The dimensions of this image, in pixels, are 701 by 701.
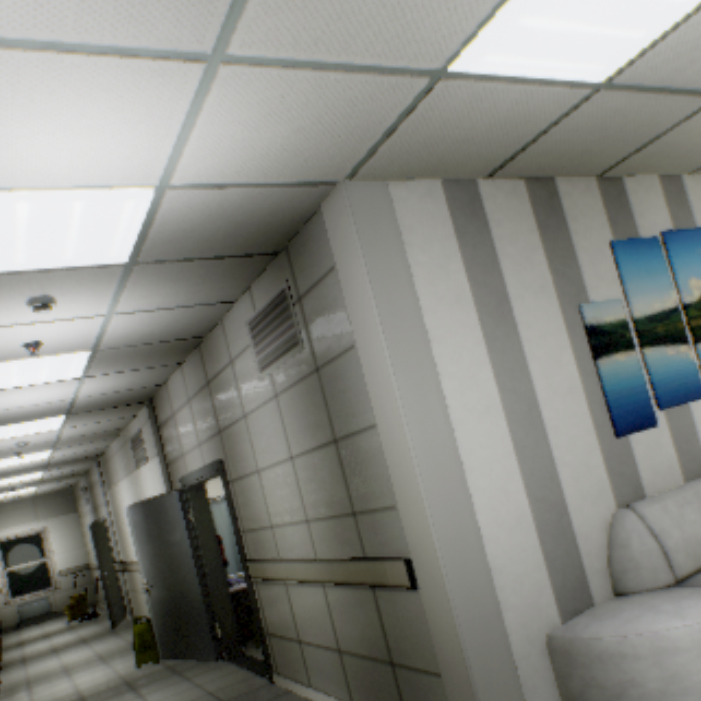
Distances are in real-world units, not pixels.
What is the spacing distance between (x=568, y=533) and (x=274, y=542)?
2743mm

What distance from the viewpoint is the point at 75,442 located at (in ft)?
36.3

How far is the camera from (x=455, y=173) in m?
4.23

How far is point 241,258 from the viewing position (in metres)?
4.76

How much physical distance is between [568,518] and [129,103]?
315 cm

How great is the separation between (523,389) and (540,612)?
129cm

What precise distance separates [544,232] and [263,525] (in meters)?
3.40

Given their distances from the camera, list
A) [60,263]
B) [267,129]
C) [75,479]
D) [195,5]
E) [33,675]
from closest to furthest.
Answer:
[195,5]
[267,129]
[60,263]
[33,675]
[75,479]

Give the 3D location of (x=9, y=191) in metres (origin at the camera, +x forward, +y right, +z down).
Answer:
(3.23, -1.49, -0.69)

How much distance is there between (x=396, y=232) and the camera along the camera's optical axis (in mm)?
4018

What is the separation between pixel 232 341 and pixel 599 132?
3317mm

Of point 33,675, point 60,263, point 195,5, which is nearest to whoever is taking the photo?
point 195,5

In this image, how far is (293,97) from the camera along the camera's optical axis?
3.02m

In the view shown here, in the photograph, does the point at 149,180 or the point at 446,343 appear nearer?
the point at 149,180

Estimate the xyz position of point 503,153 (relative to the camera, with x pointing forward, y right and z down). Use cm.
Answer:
(412, 90, -112)

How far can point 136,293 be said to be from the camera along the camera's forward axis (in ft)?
16.2

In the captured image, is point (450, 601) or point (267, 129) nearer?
point (267, 129)

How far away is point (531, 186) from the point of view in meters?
4.63

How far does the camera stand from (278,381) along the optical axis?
5252mm

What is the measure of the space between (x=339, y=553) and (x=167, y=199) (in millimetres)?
2561

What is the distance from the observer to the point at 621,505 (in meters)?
4.25

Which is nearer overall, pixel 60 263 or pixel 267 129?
pixel 267 129

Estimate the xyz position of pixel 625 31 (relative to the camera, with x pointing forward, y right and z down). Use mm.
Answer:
(3137, 1216, -1382)
